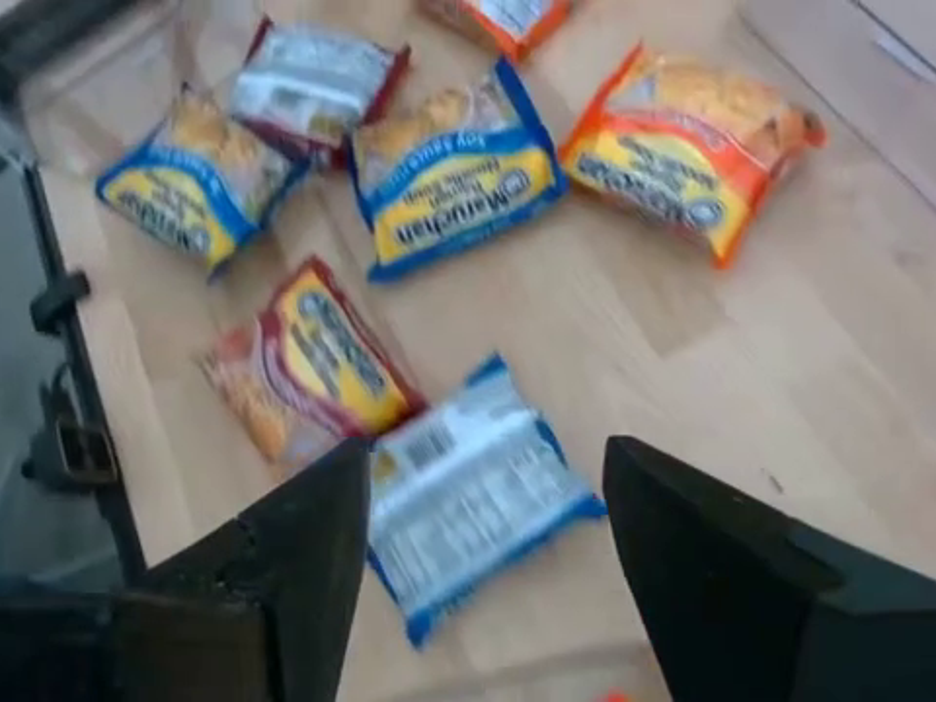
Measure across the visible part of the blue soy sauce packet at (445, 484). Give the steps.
Real span ≈ 9.8 cm
Opposite edges: (403, 426), (504, 567)
Apparent span = √((504 - 403)² + (567 - 426)²) = 173 px
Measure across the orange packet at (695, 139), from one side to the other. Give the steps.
Real span ≈ 10.7 cm
Opposite edges: (647, 216), (738, 72)
Apparent span = √((738 - 647)² + (216 - 72)²) = 170 px
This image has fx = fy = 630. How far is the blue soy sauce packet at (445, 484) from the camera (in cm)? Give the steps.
Distance from the camera = focal length · real span / apparent span = 630 · 9.8 / 173 = 35.7 cm
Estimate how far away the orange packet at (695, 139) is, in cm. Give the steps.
Distance from the camera = focal length · real span / apparent span = 630 · 10.7 / 170 = 39.7 cm
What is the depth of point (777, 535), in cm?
6.8
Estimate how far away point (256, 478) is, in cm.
43.7
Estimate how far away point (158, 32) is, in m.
0.592
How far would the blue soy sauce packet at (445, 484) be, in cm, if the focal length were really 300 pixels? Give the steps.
Distance from the camera = focal length · real span / apparent span = 300 · 9.8 / 173 = 17.0 cm
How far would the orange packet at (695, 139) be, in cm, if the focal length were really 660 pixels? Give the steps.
Distance from the camera = focal length · real span / apparent span = 660 · 10.7 / 170 = 41.5 cm
